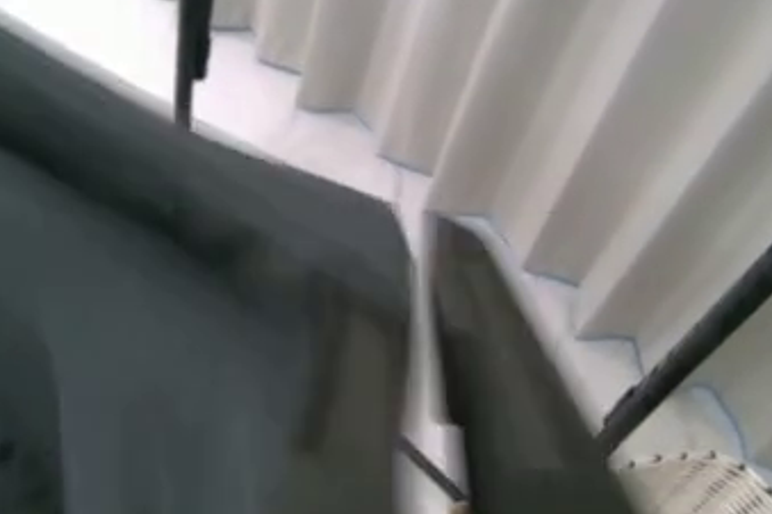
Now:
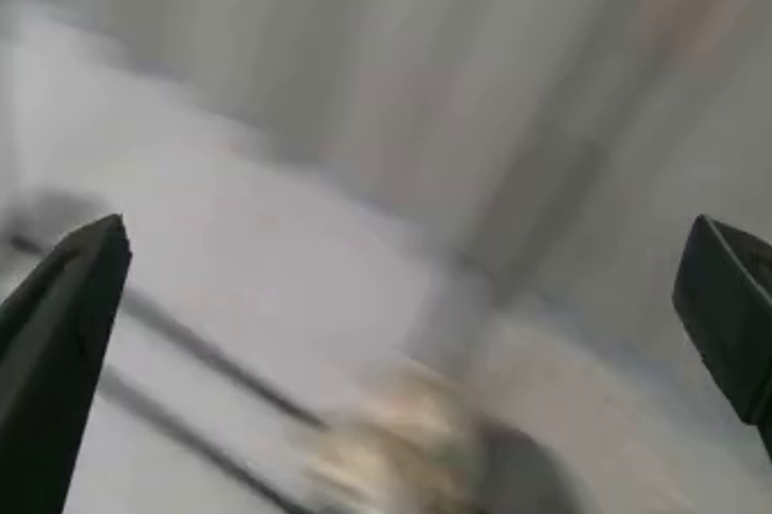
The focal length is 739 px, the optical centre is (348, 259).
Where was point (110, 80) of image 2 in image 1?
[288, 120]
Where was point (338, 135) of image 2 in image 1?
[501, 196]
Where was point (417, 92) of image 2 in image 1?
[590, 163]
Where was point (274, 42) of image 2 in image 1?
[449, 99]
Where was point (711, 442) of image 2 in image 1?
out of view
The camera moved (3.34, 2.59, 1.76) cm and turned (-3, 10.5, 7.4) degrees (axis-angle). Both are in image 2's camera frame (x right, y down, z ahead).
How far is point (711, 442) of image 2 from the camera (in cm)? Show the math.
In image 1: out of view, so can't triangulate
Depth ≈ 141.6 cm
